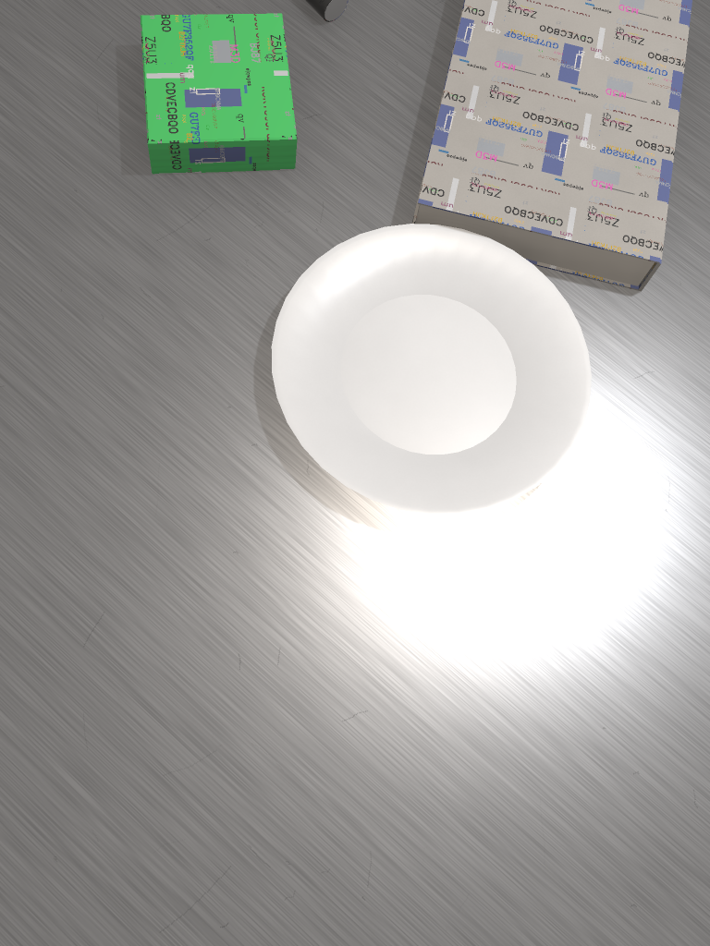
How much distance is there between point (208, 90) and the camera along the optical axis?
504mm

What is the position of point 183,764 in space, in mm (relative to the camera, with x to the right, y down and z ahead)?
(-73, 124, 412)

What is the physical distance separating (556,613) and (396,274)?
0.187 meters

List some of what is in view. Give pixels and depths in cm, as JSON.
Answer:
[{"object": "plate", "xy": [431, 369], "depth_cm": 48.5}]

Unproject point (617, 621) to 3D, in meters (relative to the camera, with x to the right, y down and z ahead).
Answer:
(0.122, 0.069, 0.453)

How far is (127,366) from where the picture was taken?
1.553 ft

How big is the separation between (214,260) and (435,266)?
0.114 m

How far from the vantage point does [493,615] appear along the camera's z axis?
44.8 centimetres

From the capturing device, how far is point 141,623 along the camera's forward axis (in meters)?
0.431

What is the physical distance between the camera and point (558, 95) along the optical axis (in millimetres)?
524

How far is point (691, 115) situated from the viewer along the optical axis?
0.564 meters

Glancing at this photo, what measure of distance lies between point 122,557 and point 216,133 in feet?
0.725

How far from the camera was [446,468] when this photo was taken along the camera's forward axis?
1.516 feet

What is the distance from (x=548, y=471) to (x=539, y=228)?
0.419 ft

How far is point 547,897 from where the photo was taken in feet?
1.339

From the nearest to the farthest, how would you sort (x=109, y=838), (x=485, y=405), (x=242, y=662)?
(x=109, y=838)
(x=242, y=662)
(x=485, y=405)

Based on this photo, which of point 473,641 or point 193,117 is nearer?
point 473,641

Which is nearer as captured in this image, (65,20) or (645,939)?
(645,939)
